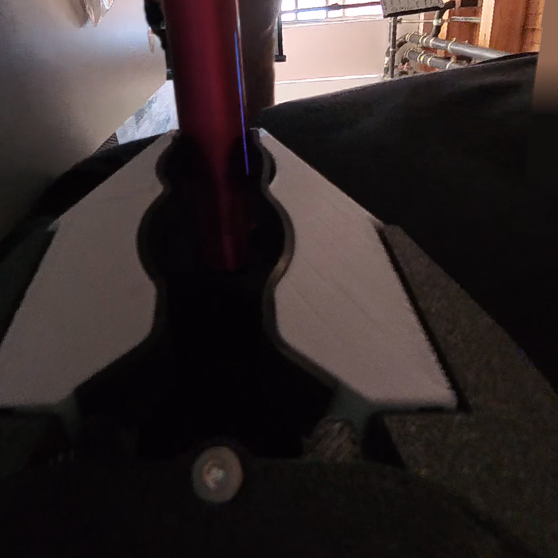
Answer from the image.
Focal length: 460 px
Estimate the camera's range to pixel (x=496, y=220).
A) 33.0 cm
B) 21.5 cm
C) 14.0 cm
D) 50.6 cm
B
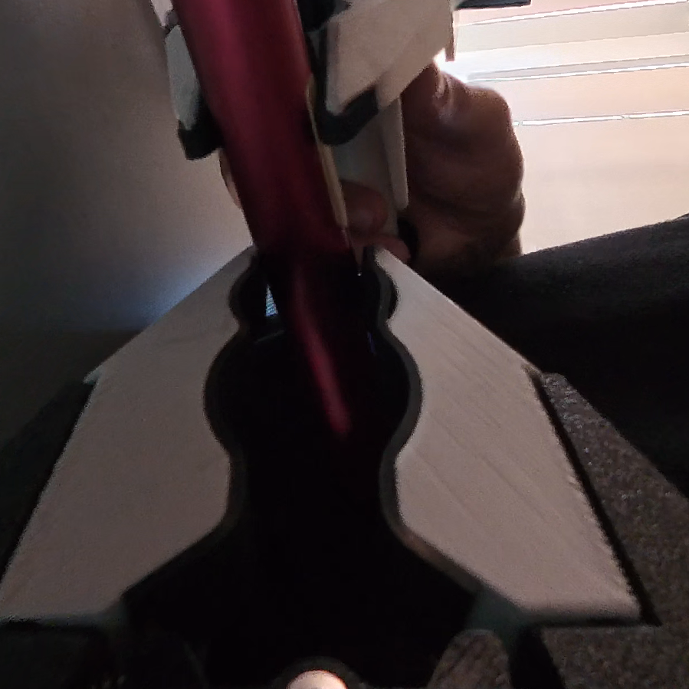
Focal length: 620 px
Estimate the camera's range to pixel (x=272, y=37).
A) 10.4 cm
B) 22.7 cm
A
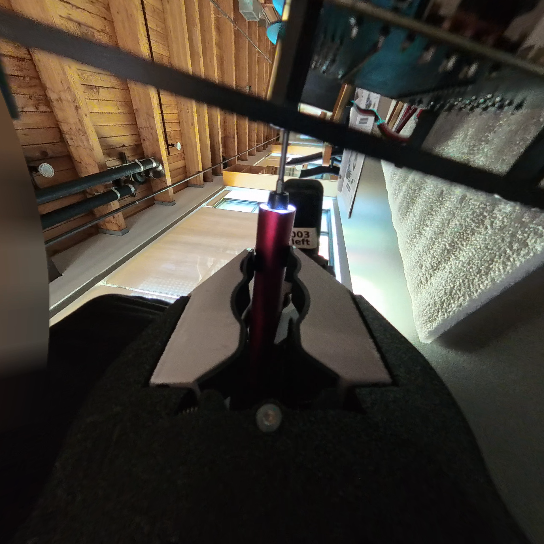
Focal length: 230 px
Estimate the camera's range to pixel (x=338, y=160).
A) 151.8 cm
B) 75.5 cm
A
